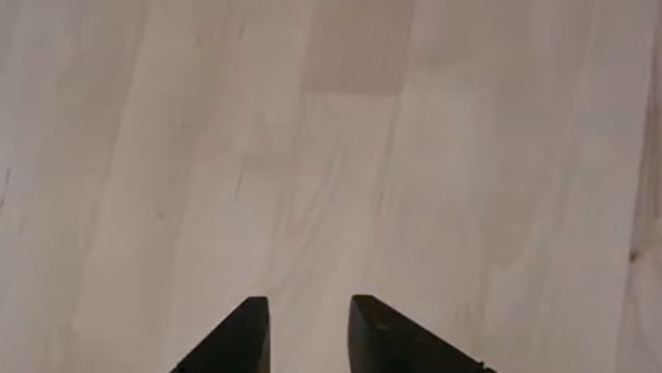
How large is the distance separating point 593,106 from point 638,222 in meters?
0.050

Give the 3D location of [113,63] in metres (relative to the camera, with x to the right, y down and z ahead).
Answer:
(-0.120, -0.068, 0.301)

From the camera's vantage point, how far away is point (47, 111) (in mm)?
303

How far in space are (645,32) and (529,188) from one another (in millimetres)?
77

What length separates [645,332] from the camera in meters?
0.218

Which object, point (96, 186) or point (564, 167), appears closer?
point (564, 167)

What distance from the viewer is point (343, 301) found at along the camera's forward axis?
9.54 inches

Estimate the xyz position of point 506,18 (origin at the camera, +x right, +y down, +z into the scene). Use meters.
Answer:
(0.075, -0.072, 0.262)

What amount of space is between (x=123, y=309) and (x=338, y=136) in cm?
13.3

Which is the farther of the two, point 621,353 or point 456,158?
point 456,158

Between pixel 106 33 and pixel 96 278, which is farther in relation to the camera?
pixel 106 33

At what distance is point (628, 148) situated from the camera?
0.779ft

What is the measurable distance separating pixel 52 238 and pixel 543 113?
24.3 cm

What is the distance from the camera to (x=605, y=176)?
0.775 feet

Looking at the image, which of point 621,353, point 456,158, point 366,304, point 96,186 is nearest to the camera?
point 366,304

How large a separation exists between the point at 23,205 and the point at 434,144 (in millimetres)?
218

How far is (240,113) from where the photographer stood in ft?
0.908

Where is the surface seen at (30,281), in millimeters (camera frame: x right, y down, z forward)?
(-160, 50, 277)

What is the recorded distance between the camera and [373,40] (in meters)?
0.272

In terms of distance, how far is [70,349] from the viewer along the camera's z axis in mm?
262

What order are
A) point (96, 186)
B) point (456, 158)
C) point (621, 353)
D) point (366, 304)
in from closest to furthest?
point (366, 304) < point (621, 353) < point (456, 158) < point (96, 186)

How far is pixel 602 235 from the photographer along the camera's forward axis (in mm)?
230

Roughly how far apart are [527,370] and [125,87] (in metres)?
0.235
